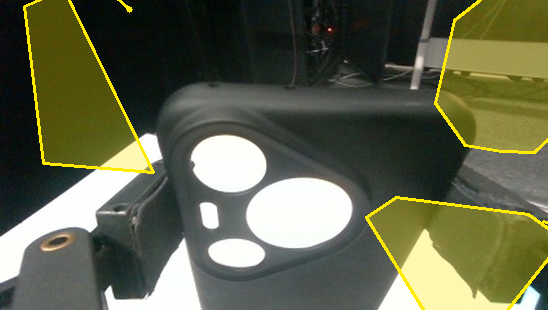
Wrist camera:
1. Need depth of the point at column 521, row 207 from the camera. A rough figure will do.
65 millimeters
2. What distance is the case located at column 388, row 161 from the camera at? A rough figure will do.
71 millimeters
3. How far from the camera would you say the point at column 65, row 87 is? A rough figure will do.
959 millimeters
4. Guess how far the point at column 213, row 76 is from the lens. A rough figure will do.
1518 millimeters
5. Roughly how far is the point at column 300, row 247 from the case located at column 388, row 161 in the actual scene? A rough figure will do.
36 millimeters
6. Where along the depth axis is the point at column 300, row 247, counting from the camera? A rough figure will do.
85 millimeters
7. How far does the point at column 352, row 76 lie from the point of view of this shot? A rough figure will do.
1974 millimeters
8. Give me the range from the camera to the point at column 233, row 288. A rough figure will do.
93 millimeters
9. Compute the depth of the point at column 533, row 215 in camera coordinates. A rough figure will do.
63 millimeters
